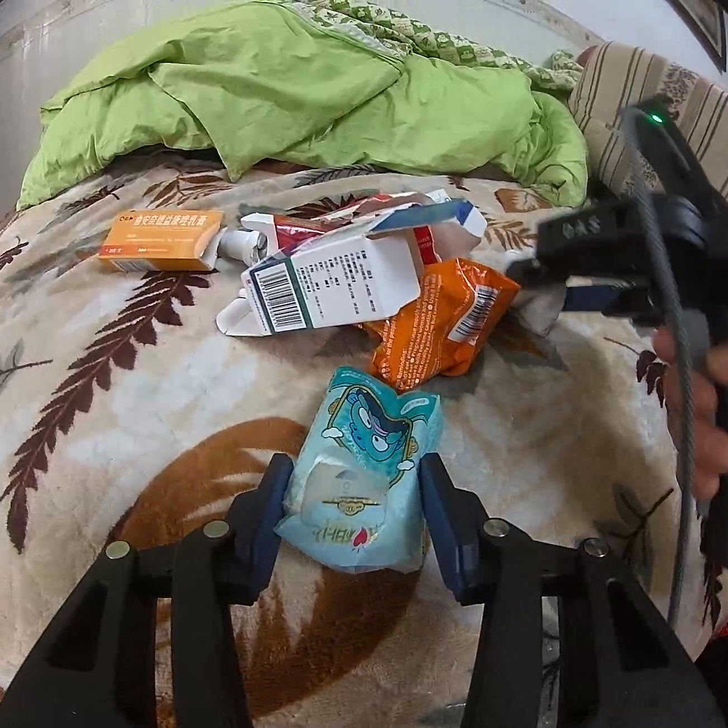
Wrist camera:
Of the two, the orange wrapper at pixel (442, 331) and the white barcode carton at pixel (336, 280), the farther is the orange wrapper.
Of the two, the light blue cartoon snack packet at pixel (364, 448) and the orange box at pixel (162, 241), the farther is the orange box.
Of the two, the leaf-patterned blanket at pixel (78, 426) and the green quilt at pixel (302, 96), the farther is the green quilt.
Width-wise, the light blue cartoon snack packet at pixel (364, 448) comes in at 4.1 cm.
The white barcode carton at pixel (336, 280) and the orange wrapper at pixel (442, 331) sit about 5.6 cm from each other.
